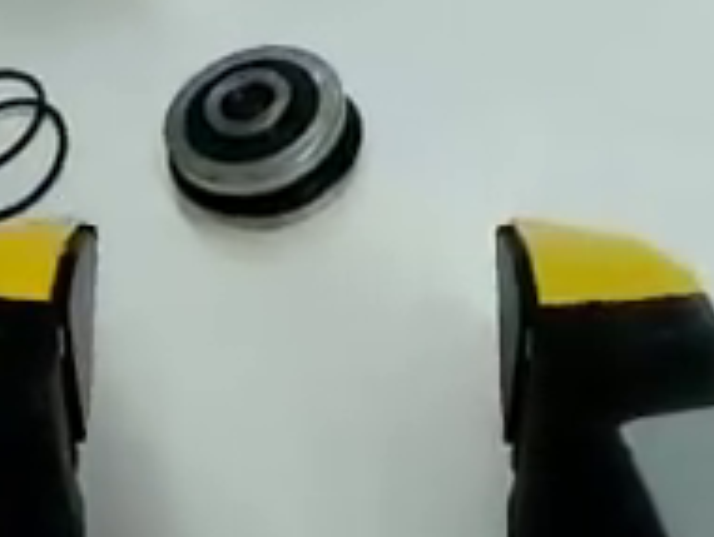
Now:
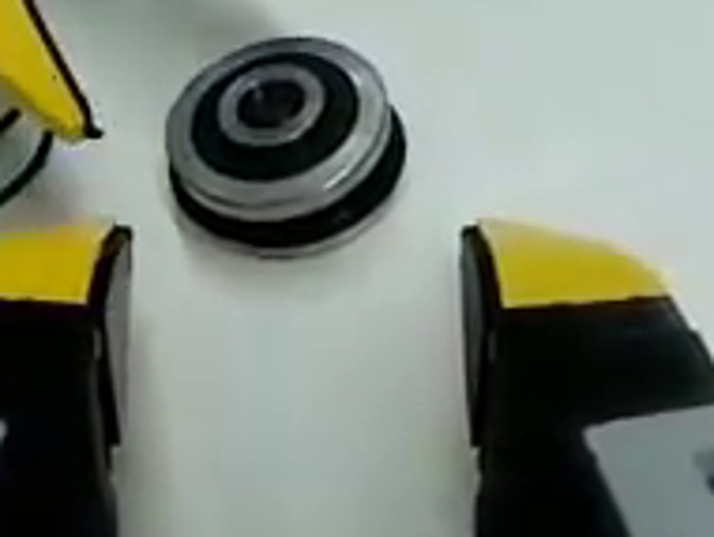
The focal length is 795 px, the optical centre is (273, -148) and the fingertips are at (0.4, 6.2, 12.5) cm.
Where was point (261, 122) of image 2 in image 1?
[240, 115]
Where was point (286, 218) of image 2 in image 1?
[265, 192]
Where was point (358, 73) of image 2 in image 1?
[318, 71]
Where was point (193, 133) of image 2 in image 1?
[186, 128]
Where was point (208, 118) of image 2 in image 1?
[198, 115]
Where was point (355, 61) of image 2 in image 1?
[315, 62]
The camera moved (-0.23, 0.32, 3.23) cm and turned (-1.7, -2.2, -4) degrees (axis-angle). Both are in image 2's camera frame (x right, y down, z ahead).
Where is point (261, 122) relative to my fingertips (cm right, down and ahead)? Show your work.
Same point in image 1: (240, 115)
Lens distortion: small
With the camera's turn undone = (240, 115) rotated by (1.7, 2.2, 4) degrees = (253, 87)
Shift in y = 87 − 122 = -35 px
Pixels from centre = 87 − (-148) = 235 px
Depth = (focal length × move down − pixels from centre × move ahead) / shift = (795 × 0.32 − 235 × 3.23) / (-35) = (254.4 − 759.05) / (-35) = -504.65 / (-35) = 14.4 cm
Right of the camera ≈ -0.2 cm
Down from the camera ≈ 5.1 cm
Offset = (right, down, depth) − fingertips = (-0.2, 5.1, 14.4) − (0.4, 6.2, 12.5) = (-0.6, -1.1, 1.9) cm
If I closed now, would that point be between the fingertips? no
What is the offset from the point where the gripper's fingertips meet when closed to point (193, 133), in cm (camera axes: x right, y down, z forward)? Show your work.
Same point in image 1: (186, 128)
Lens distortion: small
With the camera's turn undone = (186, 128) rotated by (1.7, 2.2, 4) degrees = (200, 95)
Shift in y = 95 − 133 = -38 px
Pixels from centre = 95 − (-148) = 243 px
Depth = (focal length × move down − pixels from centre × move ahead) / shift = (795 × 0.32 − 243 × 3.23) / (-38) = (254.4 − 784.89) / (-38) = -530.49 / (-38) = 14.0 cm
Right of the camera ≈ -1.5 cm
Down from the camera ≈ 5.2 cm
Offset = (right, down, depth) − fingertips = (-1.5, 5.2, 14.0) − (0.4, 6.2, 12.5) = (-1.9, -1.0, 1.5) cm
If I closed now, would that point be between the fingertips? maybe
